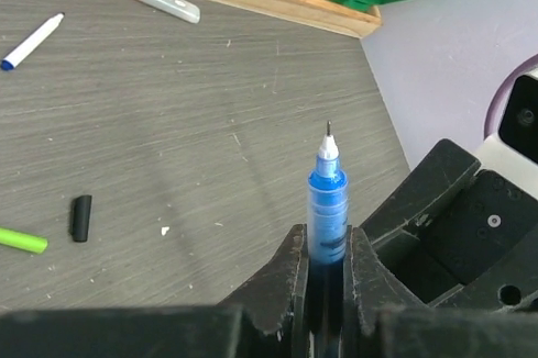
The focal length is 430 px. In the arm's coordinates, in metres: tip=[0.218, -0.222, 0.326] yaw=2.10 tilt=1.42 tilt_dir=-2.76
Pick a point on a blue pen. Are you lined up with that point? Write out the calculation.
Blue pen: at (327, 200)
Going straight down, the gripper lands at: (48, 327)
Gap right in the picture ≈ -0.035 m (measured in the arm's xy plane; from this camera angle, the point appears right of the landing spot)
Gap up in the picture ≈ -0.011 m (measured in the arm's xy plane; from this camera angle, the point appears above the landing spot)
Picture right, in the arm's axes = (cos(yaw), sin(yaw)) = (cos(2.10), sin(2.10)) = (-0.505, 0.863)
Picture up, in the arm's axes = (-sin(yaw), cos(yaw)) = (-0.863, -0.505)
Move = gap right × picture right + gap up × picture up = -0.035 × (-0.505, 0.863) + (-0.011) × (-0.863, -0.505) = (0.027, -0.025) m
Goal = tip + move = (0.218, -0.222) + (0.027, -0.025) = (0.245, -0.247) m
Distance to move = √(0.027² + (-0.025)²) = 0.037 m
Lined up (within 0.02 m)? 0.037 ≥ 0.02, so no
